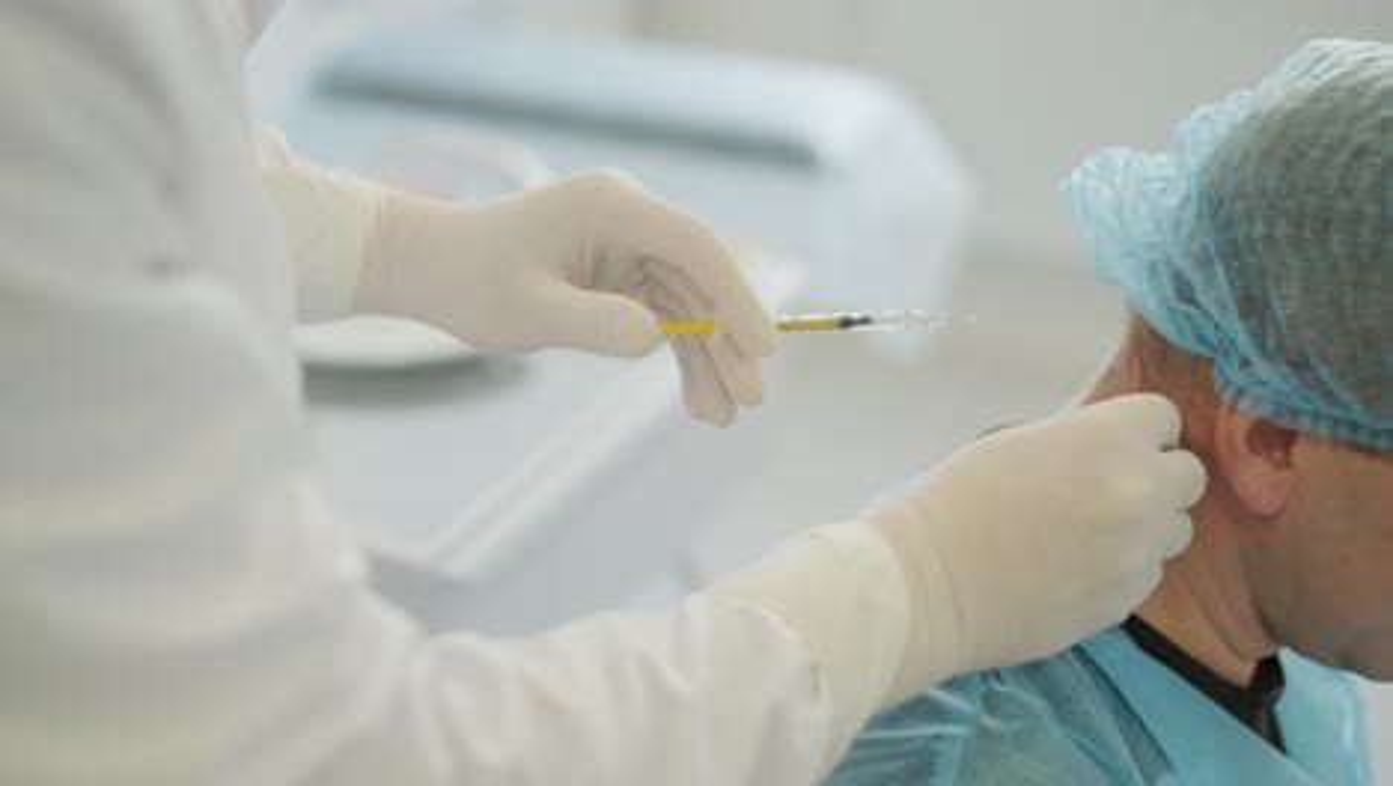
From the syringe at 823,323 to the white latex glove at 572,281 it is 11 cm.
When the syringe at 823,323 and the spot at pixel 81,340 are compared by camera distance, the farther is the syringe at 823,323.
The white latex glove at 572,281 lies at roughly 107 cm from the camera.
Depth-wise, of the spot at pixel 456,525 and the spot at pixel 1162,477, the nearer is the spot at pixel 1162,477.
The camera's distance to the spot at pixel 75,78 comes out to 76 cm.
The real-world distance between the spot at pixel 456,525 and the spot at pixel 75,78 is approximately 58 cm.
